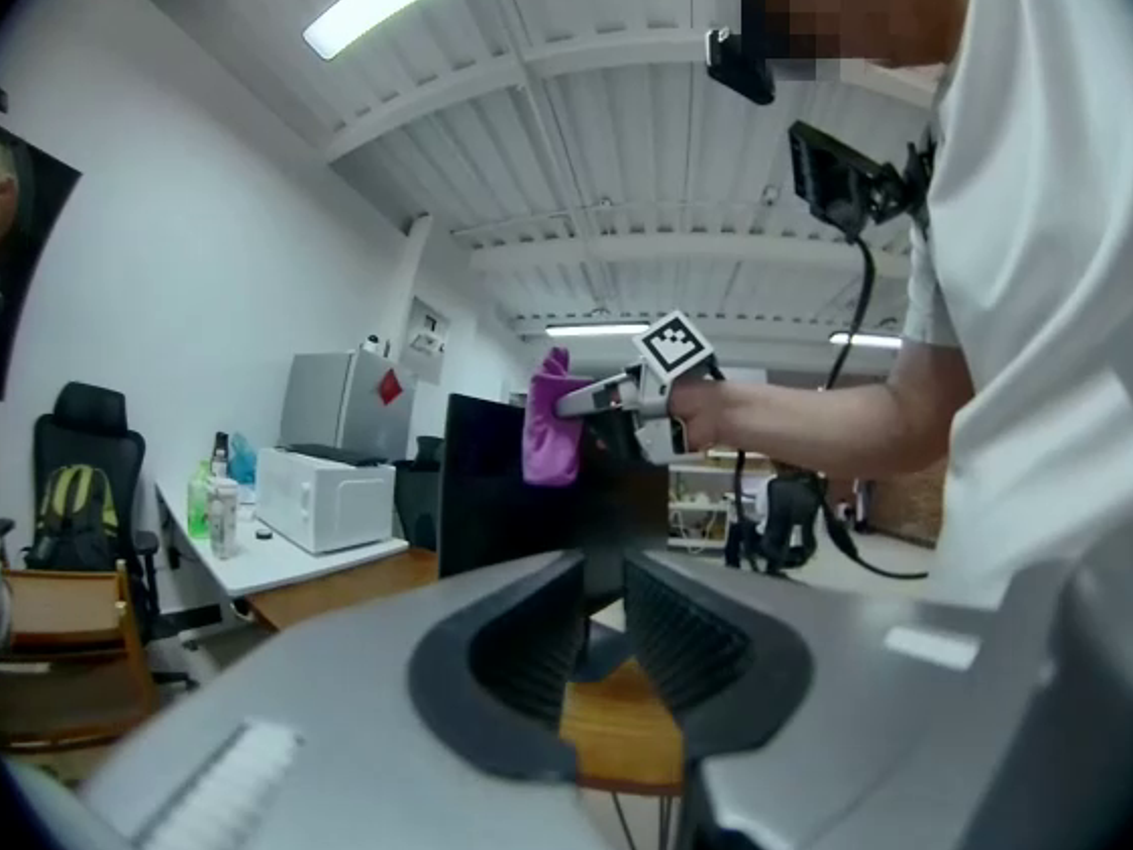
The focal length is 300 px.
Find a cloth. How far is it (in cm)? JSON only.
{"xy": [550, 441], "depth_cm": 34.9}
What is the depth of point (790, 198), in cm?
154.7
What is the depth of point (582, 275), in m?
2.833
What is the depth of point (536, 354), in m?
4.175
